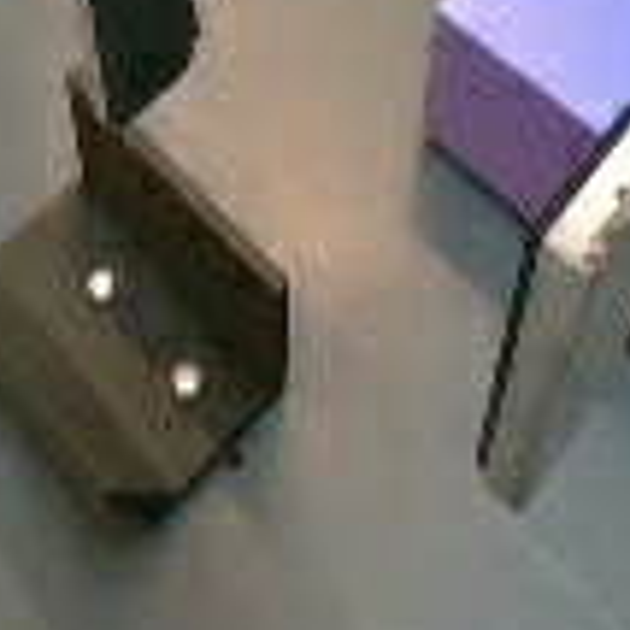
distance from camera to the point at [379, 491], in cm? 33.6 centimetres.
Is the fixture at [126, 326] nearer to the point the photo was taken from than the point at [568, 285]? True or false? False.
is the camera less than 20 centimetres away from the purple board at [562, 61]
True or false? False.
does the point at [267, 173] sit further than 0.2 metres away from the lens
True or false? True.
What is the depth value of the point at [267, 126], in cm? About 42.6 centimetres from the camera.
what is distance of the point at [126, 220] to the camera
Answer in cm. Roughly 38.0 centimetres.
